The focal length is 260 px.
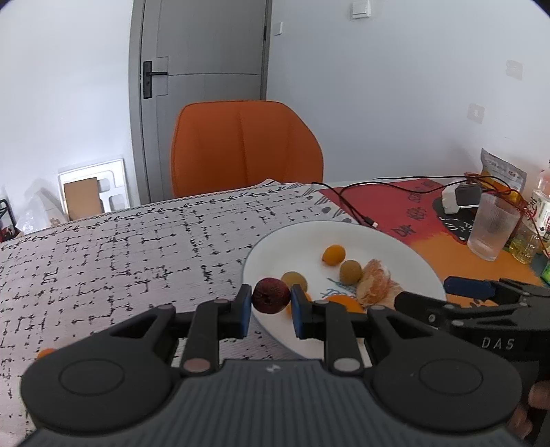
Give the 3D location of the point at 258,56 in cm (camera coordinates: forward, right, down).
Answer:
(137.0, -9.5, -110.8)

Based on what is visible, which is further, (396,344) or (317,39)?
(317,39)

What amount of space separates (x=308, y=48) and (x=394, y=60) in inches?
21.69

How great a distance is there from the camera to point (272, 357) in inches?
7.50

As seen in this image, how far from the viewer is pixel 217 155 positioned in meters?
0.648

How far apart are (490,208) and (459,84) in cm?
48.2

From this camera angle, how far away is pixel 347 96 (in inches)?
37.02

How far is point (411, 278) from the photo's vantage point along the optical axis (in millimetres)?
249

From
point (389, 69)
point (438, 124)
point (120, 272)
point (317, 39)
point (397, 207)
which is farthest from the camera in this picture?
point (317, 39)

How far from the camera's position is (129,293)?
0.230 metres

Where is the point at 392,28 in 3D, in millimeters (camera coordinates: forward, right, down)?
(625, 423, -721)

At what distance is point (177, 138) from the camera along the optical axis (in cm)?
55.7

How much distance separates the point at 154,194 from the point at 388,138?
1364 mm

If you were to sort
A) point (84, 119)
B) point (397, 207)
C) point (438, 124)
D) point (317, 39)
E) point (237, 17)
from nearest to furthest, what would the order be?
point (397, 207), point (438, 124), point (317, 39), point (84, 119), point (237, 17)

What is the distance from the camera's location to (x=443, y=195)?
464 millimetres

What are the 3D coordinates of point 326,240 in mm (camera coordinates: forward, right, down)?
(302, 64, 13)

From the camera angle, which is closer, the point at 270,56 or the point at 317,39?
the point at 317,39

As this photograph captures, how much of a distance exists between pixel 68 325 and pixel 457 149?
3.009ft

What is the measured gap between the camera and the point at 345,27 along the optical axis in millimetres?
806

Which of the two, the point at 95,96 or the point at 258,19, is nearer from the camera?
the point at 95,96

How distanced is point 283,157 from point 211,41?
1.079 meters

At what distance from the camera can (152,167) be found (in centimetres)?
142.1

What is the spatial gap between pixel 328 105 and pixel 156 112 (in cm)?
96.2
